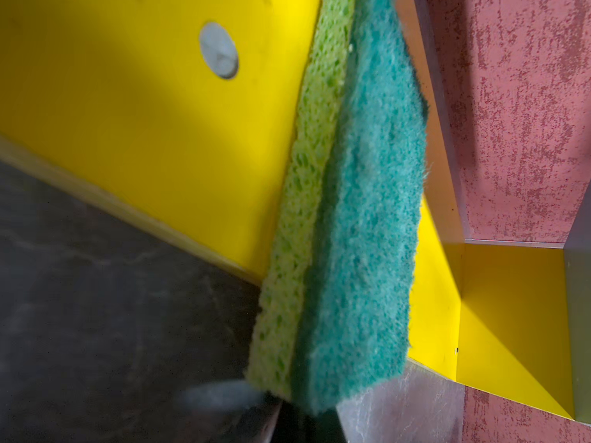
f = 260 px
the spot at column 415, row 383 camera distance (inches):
9.2
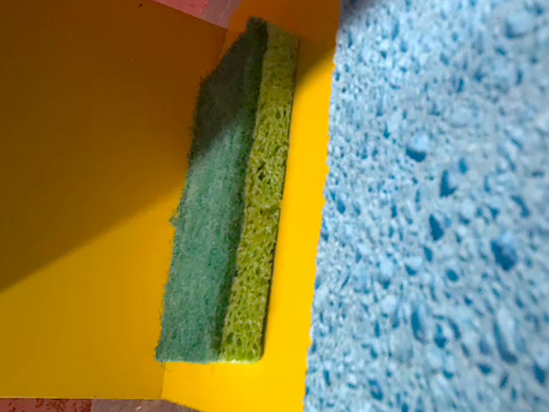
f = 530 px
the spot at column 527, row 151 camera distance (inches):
2.8
